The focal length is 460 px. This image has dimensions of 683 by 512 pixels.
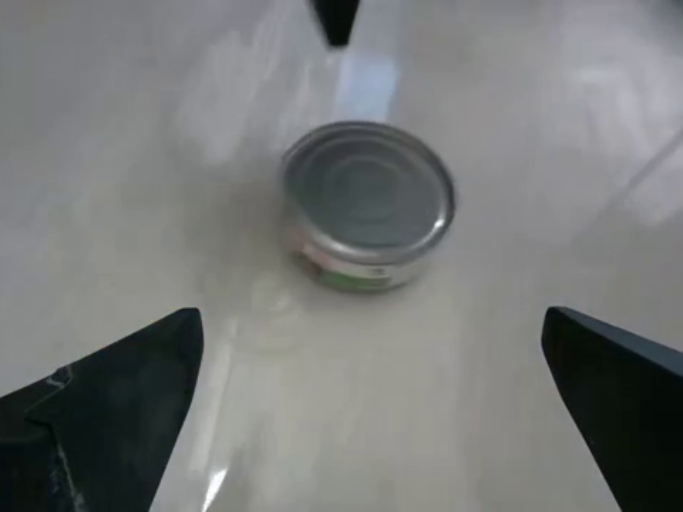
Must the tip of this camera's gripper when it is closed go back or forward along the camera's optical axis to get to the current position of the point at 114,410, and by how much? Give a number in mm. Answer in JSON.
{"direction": "back", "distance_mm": 38}

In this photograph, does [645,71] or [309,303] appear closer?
[309,303]

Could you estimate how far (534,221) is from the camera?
265 mm

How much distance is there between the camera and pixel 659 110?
33.3 cm

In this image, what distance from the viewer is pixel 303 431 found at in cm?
19.1

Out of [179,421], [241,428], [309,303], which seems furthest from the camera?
[309,303]

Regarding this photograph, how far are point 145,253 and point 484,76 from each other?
0.842ft

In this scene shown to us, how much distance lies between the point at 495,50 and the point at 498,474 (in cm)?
29.5

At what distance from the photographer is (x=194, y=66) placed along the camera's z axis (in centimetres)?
29.9

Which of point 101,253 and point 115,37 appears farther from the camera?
point 115,37

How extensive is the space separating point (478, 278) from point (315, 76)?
0.561 feet

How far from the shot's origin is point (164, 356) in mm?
86

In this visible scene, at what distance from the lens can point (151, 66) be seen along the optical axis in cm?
29.4

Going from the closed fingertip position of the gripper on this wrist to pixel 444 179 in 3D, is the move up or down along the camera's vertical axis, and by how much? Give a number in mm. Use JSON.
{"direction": "up", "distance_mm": 56}

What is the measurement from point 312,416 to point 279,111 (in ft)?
0.600

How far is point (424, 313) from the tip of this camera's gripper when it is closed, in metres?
0.121

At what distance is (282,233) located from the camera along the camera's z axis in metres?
0.241

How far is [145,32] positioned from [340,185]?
0.201 metres

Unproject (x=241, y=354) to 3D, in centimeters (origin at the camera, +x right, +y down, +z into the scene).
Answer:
(-4.4, 4.4, 20.5)

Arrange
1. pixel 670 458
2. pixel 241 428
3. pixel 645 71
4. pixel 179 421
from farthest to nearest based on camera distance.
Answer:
pixel 645 71, pixel 241 428, pixel 179 421, pixel 670 458

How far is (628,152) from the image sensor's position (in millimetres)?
305

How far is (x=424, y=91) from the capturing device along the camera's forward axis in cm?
31.3

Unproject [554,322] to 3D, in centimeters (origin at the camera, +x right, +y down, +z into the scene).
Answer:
(4.8, 1.5, 10.4)

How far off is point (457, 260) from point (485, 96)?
0.458ft

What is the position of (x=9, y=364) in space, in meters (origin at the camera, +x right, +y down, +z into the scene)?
(-0.137, 0.045, 0.190)

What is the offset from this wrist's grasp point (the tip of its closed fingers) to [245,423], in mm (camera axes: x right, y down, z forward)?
(-50, 50, 81)

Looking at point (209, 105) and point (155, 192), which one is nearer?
point (155, 192)
